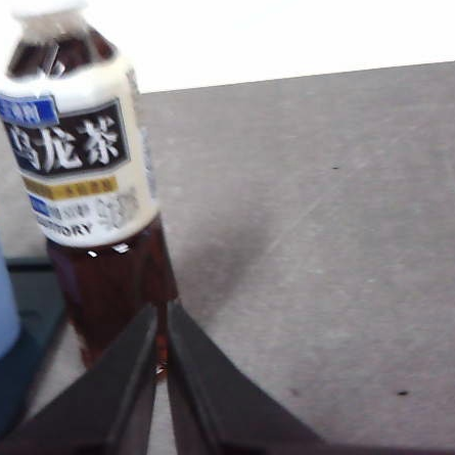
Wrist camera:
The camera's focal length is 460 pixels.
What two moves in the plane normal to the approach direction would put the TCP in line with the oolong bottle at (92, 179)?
29 millimeters left and 14 millimeters up

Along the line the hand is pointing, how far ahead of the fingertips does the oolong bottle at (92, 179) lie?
~79 millimeters

